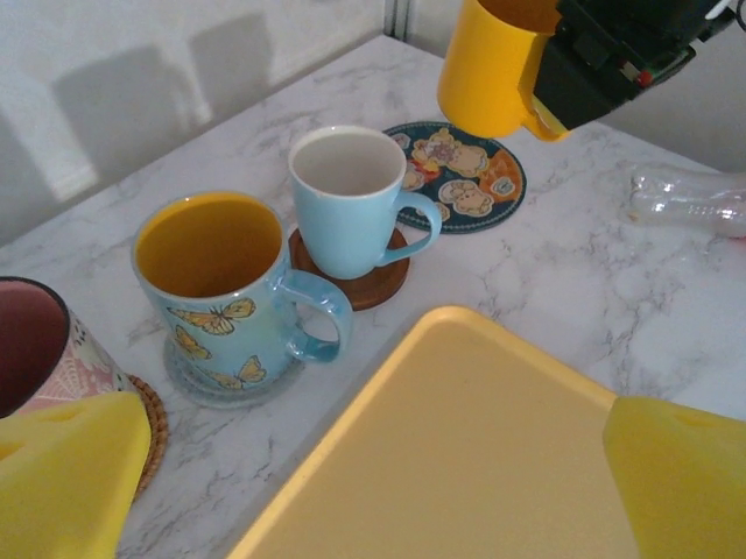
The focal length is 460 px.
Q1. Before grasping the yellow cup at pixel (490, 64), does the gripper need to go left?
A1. no

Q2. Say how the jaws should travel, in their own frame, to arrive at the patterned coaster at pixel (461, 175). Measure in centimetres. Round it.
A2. Using the gripper's own axes, the move from the fingertips to the patterned coaster at pixel (461, 175) is 9 cm right, 7 cm down and 41 cm forward.

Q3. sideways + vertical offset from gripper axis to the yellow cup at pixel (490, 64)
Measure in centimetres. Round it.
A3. The sideways and vertical offset from the gripper's axis to the yellow cup at pixel (490, 64) is 7 cm right and 5 cm up.

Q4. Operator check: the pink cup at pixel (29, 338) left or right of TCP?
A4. The pink cup at pixel (29, 338) is positioned to the gripper's left.

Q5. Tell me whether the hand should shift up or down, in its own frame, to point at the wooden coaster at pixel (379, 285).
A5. For pointing at the wooden coaster at pixel (379, 285), the required vertical shift in the end effector's frame is down.

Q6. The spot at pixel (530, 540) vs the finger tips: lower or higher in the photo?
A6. The spot at pixel (530, 540) is lower in the photo.

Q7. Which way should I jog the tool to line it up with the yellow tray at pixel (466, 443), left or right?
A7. For alignment with the yellow tray at pixel (466, 443), the direction of travel is right.

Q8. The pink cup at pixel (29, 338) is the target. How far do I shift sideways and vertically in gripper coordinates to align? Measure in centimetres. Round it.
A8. To line the gripper up with the pink cup at pixel (29, 338) in its own frame, it should move 19 cm left and 8 cm down.

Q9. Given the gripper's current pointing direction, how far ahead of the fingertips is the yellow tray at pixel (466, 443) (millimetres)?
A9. Depth-wise, along the approach, the yellow tray at pixel (466, 443) lies in front of the fingers by 147 mm.

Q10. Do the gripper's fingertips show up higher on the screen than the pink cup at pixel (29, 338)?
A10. No.

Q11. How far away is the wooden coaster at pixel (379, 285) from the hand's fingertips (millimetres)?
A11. The straight-line distance between the gripper tips and the wooden coaster at pixel (379, 285) is 290 mm.

